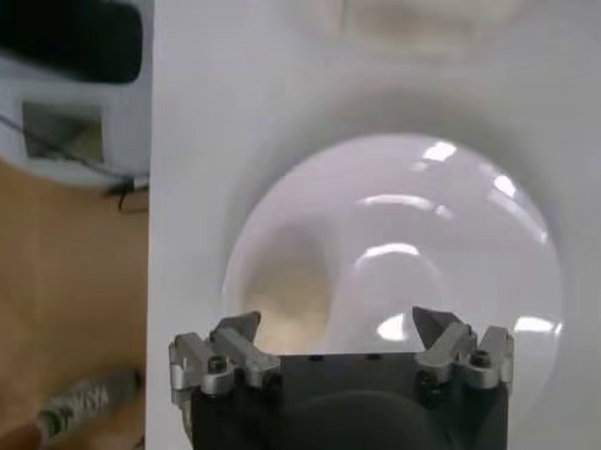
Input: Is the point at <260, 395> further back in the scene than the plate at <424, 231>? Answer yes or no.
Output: No
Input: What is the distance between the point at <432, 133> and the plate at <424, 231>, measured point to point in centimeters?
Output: About 9.4 cm
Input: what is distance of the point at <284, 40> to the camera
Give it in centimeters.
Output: About 38.2 cm
